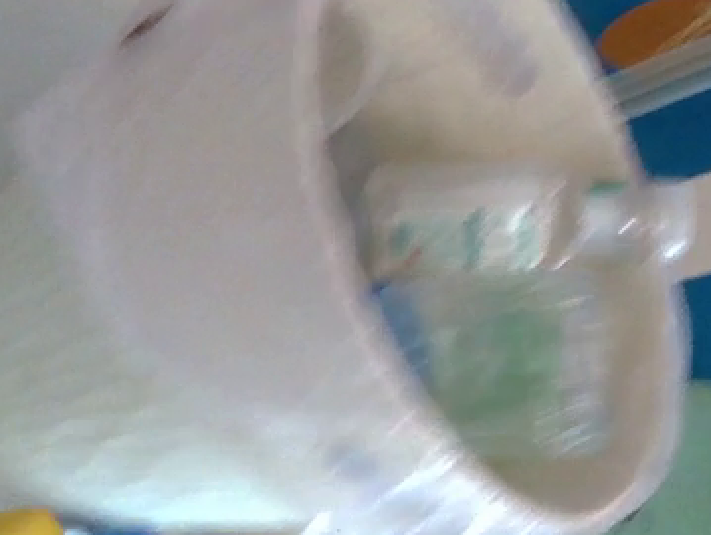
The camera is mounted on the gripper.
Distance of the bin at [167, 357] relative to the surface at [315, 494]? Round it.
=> 7 cm
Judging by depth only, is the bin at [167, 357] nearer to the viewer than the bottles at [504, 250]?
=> yes
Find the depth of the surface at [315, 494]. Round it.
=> 26 cm
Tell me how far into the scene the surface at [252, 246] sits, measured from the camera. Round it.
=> 22 cm
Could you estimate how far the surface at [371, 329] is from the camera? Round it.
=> 21 cm
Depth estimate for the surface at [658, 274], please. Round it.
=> 39 cm
